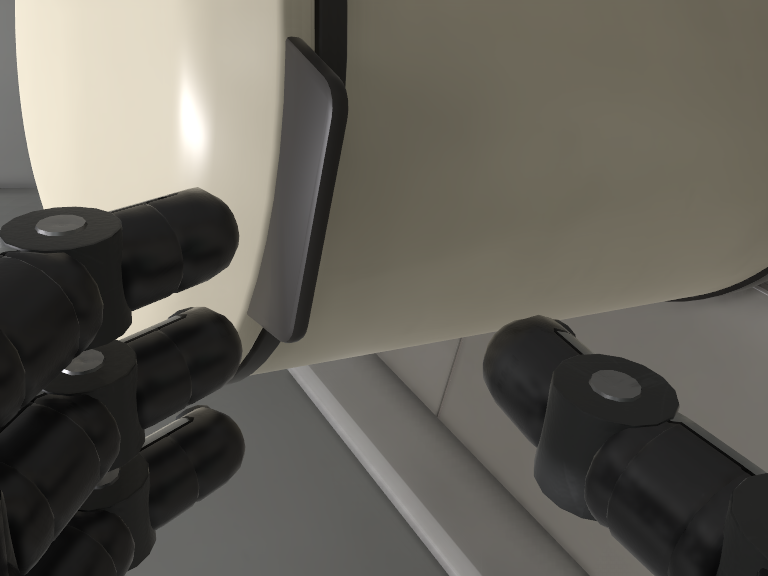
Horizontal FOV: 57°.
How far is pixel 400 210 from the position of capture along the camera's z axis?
8.36 inches

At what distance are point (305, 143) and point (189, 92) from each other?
36 mm

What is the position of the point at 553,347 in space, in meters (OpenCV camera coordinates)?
(0.029, 0.010, 0.123)

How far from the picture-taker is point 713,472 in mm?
95

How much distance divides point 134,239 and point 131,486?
0.144ft

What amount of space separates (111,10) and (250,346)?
10.2cm

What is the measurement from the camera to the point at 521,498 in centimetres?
63.0

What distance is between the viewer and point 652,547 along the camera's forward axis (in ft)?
0.318

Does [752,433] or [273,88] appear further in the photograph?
[752,433]

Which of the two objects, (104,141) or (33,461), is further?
(104,141)

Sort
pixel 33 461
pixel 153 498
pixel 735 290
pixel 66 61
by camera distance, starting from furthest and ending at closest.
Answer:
pixel 735 290 → pixel 66 61 → pixel 153 498 → pixel 33 461

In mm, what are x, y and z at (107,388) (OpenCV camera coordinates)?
(-41, 15, 107)

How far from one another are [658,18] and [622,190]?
6.1cm

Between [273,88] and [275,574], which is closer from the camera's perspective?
[273,88]

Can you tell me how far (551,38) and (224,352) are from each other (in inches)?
6.11

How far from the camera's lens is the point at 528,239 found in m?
0.255

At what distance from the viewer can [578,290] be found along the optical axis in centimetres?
30.9

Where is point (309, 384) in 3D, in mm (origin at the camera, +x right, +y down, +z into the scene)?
(-76, 99, 729)

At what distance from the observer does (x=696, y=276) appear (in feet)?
1.197

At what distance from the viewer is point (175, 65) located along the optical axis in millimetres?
179

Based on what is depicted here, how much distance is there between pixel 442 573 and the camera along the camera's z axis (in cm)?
56.2

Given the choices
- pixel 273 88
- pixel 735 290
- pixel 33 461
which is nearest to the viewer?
pixel 33 461

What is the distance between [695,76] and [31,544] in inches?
10.52
